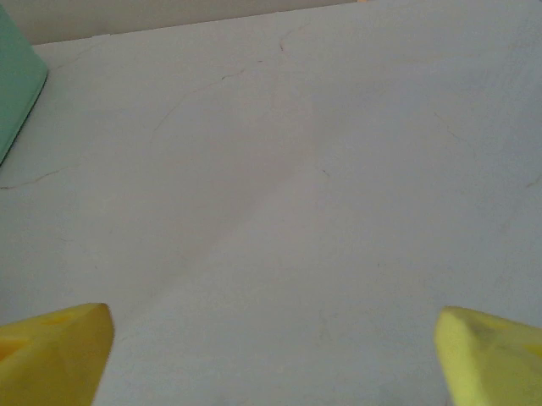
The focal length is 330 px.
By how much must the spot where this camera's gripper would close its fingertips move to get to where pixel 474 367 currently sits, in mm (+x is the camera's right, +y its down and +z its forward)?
(47, 5, -16)

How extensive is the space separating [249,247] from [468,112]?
183mm

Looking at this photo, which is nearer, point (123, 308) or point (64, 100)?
point (123, 308)

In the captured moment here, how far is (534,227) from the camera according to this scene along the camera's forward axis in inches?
6.75

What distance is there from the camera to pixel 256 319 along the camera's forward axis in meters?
0.159

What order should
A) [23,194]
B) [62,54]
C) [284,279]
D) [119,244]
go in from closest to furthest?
[284,279] < [119,244] < [23,194] < [62,54]

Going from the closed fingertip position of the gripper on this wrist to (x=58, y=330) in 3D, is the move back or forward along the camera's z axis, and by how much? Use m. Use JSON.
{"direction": "back", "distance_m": 0.020}

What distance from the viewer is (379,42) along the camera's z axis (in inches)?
12.07

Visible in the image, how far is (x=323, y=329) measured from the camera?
0.499ft

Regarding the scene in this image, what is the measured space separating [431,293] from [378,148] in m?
0.102

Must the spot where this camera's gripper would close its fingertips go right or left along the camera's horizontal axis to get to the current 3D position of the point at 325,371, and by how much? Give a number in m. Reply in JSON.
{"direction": "right", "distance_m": 0.023}

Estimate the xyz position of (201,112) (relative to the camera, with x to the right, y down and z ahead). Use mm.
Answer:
(-54, -72, 269)

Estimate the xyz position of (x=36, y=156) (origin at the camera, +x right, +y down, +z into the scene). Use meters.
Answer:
(-0.182, -0.036, 0.258)

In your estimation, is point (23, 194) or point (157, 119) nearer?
point (23, 194)

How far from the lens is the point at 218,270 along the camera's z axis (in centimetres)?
17.8

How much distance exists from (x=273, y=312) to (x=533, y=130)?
206 mm

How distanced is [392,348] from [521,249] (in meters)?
0.085

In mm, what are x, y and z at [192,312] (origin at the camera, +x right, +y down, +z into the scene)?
(-38, 55, 165)

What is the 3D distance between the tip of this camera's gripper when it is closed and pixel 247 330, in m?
0.069

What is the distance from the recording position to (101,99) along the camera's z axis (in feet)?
0.984

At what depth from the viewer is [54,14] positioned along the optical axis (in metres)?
0.401

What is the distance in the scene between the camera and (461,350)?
8.3 centimetres

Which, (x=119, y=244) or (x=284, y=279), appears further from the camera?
(x=119, y=244)

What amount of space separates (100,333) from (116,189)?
0.154m

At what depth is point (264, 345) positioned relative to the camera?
151 millimetres

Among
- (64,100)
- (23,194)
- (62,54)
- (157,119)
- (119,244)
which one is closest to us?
(119,244)

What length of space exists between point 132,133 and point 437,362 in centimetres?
25.0
